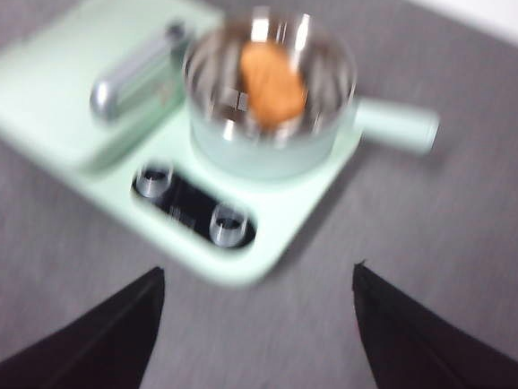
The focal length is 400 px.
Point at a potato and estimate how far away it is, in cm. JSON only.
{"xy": [271, 82], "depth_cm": 36.6}
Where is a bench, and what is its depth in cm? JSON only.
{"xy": [430, 237], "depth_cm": 44.0}
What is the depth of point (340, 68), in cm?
37.2
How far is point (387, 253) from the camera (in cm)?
42.9
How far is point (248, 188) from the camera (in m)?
0.396
